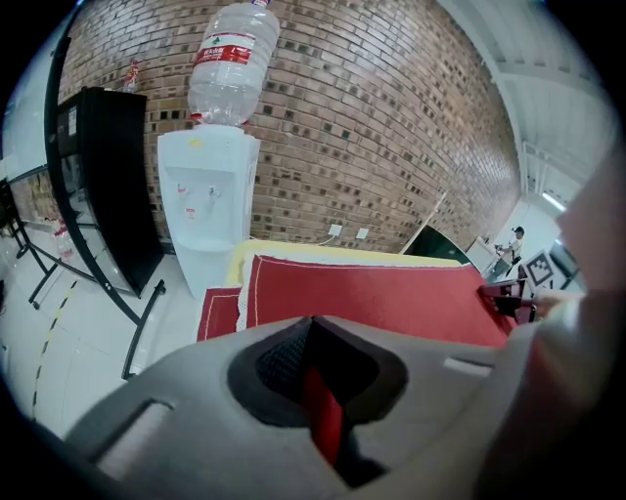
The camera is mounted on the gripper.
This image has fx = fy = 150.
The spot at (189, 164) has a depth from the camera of 0.32m.
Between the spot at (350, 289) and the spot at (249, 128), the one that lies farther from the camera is the spot at (249, 128).
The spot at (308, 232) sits 1.05m from the camera.
